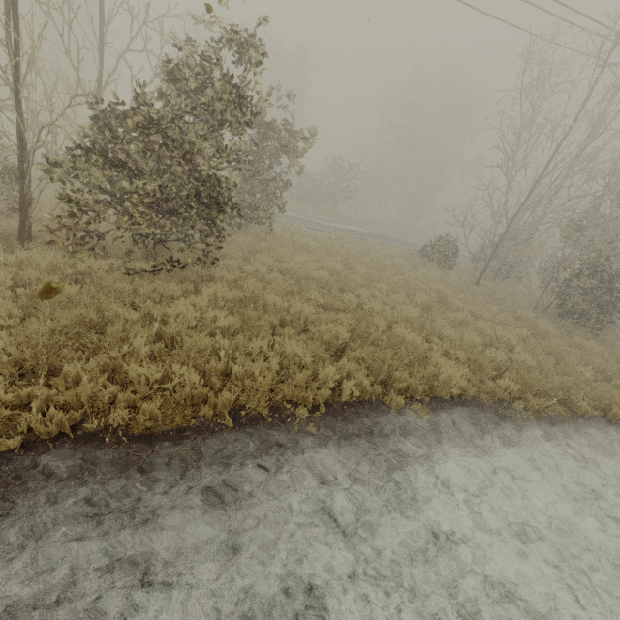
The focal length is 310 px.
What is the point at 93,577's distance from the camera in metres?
2.60

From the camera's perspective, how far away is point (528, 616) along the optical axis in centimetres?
330

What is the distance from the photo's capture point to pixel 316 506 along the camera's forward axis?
12.0 ft

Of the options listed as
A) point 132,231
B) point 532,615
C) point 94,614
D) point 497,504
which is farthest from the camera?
point 132,231

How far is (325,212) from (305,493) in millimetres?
27796

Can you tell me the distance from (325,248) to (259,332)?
29.4ft

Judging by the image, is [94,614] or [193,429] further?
[193,429]

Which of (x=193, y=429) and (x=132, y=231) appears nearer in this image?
(x=193, y=429)

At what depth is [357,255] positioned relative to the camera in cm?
1558

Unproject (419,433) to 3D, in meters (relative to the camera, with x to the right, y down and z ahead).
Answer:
(1.84, 2.07, 5.20)

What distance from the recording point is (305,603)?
286 cm

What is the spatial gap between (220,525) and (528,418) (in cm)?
632

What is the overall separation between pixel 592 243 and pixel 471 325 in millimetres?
8502

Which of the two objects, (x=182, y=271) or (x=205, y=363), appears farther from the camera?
(x=182, y=271)

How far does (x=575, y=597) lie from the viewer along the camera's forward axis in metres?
3.61

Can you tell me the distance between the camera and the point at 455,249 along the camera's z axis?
1725cm

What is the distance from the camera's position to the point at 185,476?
138 inches

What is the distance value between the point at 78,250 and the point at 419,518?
28.2ft

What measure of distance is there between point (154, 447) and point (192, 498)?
2.59 ft

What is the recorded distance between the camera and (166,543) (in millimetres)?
2945

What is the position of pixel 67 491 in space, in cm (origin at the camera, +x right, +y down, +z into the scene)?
(-240, 180, 306)

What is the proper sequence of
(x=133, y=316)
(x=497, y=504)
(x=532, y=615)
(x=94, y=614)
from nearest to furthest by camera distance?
1. (x=94, y=614)
2. (x=532, y=615)
3. (x=497, y=504)
4. (x=133, y=316)
